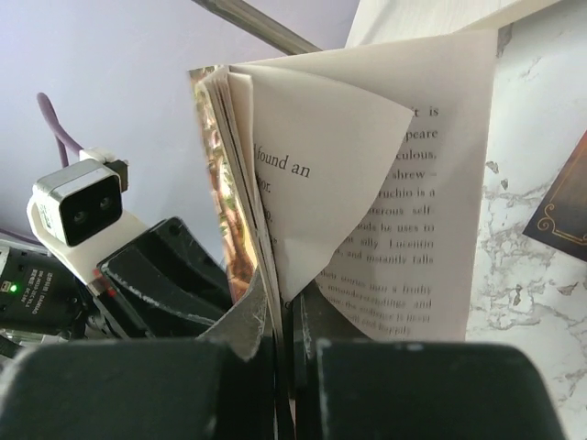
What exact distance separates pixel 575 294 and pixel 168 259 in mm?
250

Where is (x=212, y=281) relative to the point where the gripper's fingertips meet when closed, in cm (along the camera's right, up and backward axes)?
(-4.9, -1.8, -8.1)

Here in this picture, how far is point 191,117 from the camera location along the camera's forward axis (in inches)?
24.61

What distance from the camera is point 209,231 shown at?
0.798 metres

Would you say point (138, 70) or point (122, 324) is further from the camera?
point (138, 70)

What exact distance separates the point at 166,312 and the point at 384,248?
0.142 metres

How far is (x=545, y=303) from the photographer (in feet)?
0.738

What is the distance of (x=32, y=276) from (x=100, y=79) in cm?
42.4

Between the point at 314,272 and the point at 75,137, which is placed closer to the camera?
the point at 314,272

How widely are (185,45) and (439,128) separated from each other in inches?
21.58

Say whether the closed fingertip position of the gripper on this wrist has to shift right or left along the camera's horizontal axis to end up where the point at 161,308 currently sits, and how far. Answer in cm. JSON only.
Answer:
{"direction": "left", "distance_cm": 7.4}

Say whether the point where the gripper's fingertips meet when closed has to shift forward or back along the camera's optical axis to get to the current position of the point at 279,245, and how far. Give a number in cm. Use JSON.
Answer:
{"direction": "back", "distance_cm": 3.7}

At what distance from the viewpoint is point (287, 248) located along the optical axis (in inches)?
4.43

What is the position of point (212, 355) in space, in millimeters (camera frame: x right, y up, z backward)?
(-8, -13, -34)

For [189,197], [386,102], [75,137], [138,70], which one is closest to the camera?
[386,102]

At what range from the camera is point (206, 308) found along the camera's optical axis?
214 millimetres

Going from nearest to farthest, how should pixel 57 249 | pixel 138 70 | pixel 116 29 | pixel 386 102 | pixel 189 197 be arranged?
pixel 386 102 < pixel 57 249 < pixel 116 29 < pixel 138 70 < pixel 189 197

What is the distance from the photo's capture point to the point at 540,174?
9.97 inches

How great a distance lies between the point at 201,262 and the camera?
23.7 cm

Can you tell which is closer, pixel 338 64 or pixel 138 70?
pixel 338 64

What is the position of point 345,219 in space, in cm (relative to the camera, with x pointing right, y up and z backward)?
(1.7, 0.0, -11.3)

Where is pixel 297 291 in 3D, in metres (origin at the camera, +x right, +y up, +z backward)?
(0.002, -0.021, -0.107)

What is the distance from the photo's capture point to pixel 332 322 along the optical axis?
0.085 meters

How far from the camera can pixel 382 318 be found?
134mm

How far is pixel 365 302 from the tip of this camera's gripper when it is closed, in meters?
0.035

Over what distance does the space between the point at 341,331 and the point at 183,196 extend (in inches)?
27.20

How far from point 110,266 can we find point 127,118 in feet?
1.560
